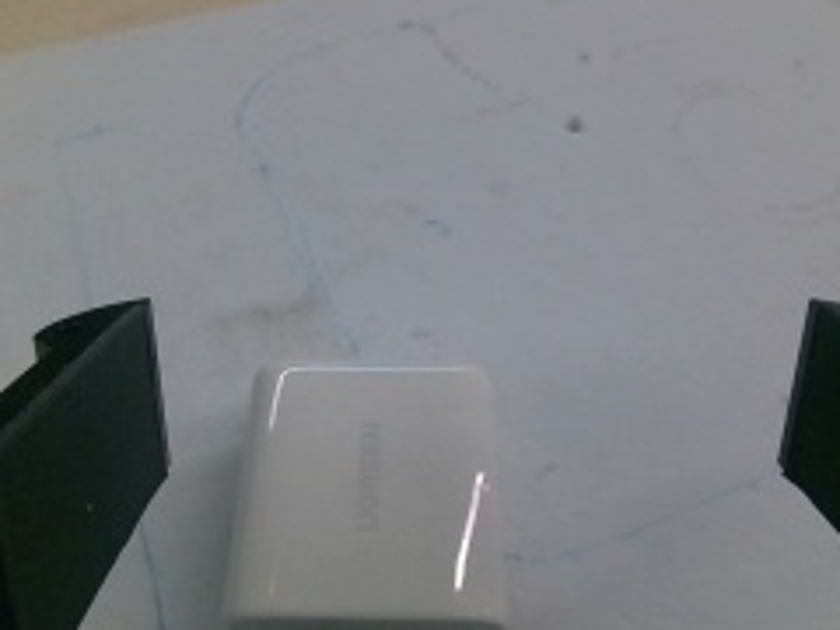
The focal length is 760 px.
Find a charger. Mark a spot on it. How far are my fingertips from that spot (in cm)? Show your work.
Where the fingertips would meet: pixel (471, 382), depth ~ 11.4 cm
Charger: pixel (365, 558), depth ~ 12.5 cm
Ahead = object depth - fingertip depth = 12.5 - 11.4 = 1.1 cm
Right of the fingertips ~ -1.6 cm
Down from the fingertips ~ 3.0 cm
Total distance = sqrt(ahead**2 + right**2 + down**2) = sqrt(1.1**2 + (-1.6)**2 + 3.0**2) = 3.6 cm
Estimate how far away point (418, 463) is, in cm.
13.4
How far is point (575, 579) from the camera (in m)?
0.152
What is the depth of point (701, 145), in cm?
22.4
